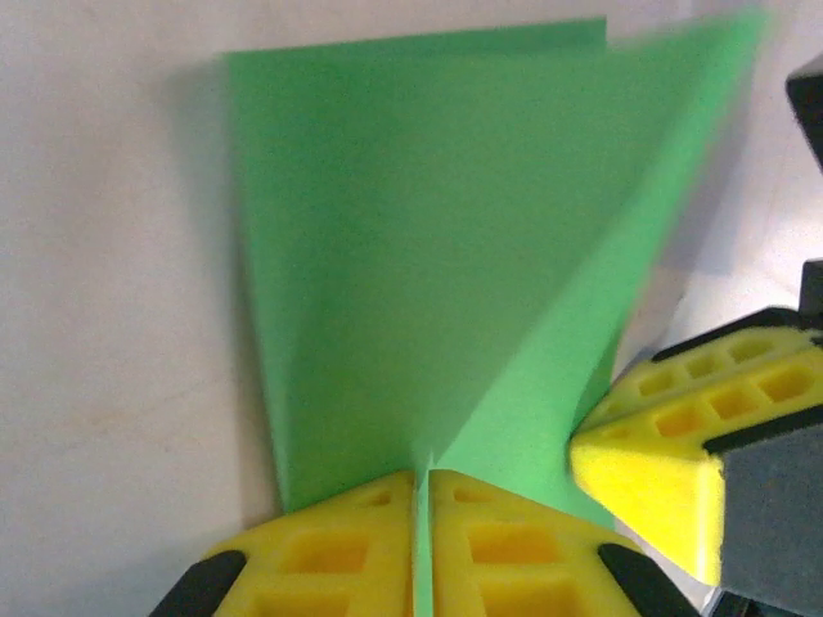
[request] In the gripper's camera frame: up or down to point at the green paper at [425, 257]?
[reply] Up.
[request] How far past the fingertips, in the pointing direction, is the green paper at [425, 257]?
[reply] Approx. 0.5 inches.
